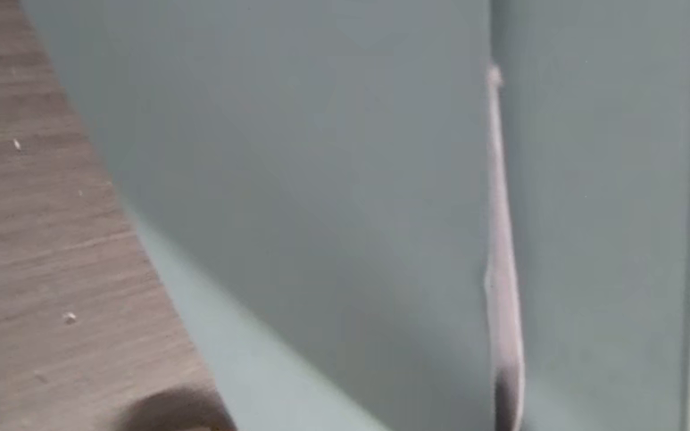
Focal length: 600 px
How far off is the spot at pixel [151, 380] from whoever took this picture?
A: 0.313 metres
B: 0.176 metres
A

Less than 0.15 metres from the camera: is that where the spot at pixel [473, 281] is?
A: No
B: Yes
B

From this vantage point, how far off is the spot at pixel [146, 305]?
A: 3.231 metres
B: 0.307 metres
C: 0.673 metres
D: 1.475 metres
B

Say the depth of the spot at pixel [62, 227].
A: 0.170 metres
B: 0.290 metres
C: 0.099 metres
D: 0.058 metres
B

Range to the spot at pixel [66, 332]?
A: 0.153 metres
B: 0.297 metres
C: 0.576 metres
B

